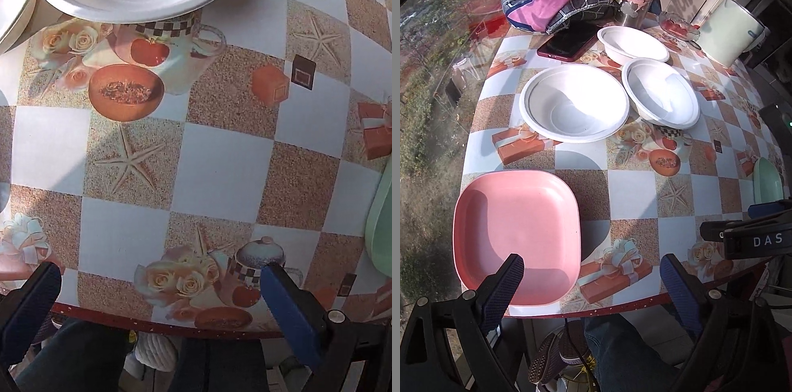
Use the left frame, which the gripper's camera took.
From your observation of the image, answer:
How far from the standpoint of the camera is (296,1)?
14.7cm

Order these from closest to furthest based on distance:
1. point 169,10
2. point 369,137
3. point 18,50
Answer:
point 169,10
point 18,50
point 369,137

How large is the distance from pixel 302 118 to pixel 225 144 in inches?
2.62

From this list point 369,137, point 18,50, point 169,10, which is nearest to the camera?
point 169,10

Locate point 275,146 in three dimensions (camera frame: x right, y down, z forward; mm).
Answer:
(60, -36, 175)

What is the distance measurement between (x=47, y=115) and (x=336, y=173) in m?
0.234

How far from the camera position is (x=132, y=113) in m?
0.161

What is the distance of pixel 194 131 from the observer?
0.168 m

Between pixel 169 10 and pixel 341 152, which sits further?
pixel 341 152

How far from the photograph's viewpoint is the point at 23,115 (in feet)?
0.500

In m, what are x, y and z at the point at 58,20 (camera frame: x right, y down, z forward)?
(-0.100, -0.137, 0.134)

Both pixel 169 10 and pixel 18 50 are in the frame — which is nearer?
pixel 169 10

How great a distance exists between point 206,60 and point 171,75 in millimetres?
27

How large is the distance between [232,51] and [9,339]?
203 mm

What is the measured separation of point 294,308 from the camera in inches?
3.19

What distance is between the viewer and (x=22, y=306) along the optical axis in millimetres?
70

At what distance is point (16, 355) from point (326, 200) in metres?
0.222

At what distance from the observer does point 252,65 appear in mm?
159

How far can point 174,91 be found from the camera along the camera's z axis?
0.160 meters

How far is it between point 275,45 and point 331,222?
0.150m

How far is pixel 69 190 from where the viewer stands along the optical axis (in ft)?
0.563

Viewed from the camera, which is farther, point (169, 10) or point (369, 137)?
point (369, 137)

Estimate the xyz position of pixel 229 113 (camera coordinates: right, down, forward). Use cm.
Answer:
(2.4, -5.7, 16.7)
